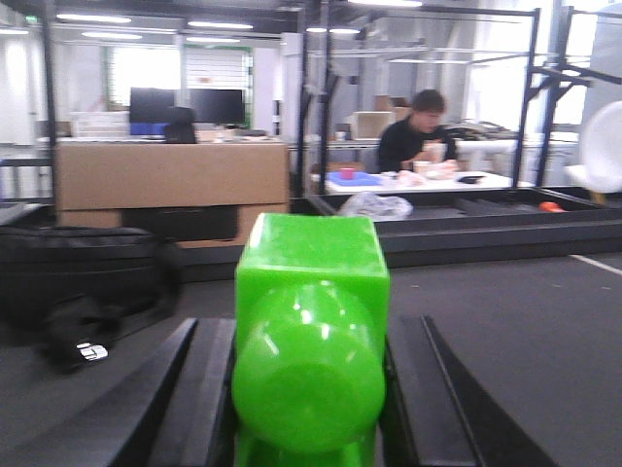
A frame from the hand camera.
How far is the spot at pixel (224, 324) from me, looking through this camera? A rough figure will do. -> approx. 11 centimetres
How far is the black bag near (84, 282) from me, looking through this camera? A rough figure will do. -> approx. 77 centimetres
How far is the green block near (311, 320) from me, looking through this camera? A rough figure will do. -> approx. 9 centimetres
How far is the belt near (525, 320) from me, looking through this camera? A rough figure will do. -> approx. 84 centimetres
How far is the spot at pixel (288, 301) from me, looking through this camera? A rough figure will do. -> approx. 9 centimetres
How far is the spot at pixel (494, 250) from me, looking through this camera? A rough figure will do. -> approx. 111 centimetres
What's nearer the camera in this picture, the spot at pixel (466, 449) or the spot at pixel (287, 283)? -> the spot at pixel (466, 449)
